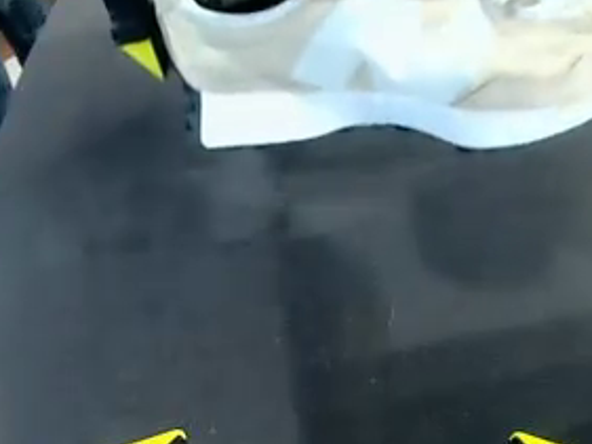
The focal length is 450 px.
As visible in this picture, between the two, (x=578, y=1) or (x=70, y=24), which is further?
(x=70, y=24)

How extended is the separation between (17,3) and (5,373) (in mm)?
1199

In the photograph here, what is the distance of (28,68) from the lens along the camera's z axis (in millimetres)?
443

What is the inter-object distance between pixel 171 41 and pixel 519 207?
0.795 feet

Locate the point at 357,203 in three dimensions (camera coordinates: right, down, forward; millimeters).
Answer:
(40, -13, 292)

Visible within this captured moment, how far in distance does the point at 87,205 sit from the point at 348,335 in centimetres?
22.7

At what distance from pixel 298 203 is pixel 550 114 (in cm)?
16.9

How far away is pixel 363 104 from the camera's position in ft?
0.75

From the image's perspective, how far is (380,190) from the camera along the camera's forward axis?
294 mm

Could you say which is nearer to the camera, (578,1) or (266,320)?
(578,1)

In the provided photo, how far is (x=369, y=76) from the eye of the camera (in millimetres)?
210

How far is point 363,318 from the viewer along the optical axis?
0.837ft

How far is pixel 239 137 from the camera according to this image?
0.26 metres

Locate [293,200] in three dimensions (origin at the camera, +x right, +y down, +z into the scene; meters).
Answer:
(-0.002, -0.014, 0.299)

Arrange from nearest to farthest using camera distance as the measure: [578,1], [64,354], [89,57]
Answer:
1. [578,1]
2. [64,354]
3. [89,57]

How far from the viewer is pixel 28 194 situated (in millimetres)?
345

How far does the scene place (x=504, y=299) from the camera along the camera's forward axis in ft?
0.81
